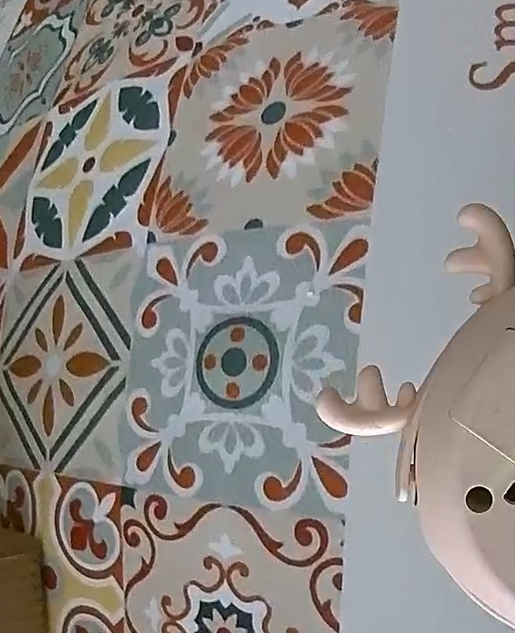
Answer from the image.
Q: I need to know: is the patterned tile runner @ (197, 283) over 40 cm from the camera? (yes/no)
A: no
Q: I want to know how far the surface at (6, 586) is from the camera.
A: 20.7 cm
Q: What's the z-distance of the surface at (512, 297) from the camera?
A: 8.6 cm
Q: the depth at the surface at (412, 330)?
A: 16.0 cm
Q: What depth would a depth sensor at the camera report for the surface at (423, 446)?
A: 8.6 cm
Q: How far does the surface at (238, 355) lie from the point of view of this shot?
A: 18.8 cm
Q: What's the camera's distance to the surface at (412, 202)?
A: 16.9 cm
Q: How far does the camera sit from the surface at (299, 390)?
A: 17.6 cm
